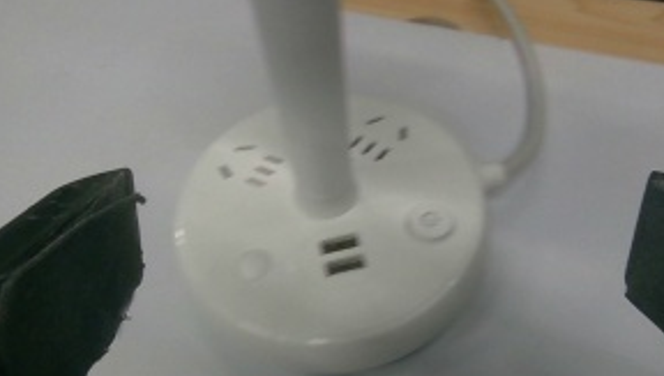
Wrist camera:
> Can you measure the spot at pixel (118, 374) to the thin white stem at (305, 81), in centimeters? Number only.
12.7
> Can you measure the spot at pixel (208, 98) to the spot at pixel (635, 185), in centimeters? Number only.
21.4
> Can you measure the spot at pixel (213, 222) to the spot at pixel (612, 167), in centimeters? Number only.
17.5
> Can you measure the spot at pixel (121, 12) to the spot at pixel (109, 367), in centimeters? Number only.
25.0
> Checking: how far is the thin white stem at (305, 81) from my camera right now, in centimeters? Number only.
13.7
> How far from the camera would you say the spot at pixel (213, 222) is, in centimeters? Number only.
18.5
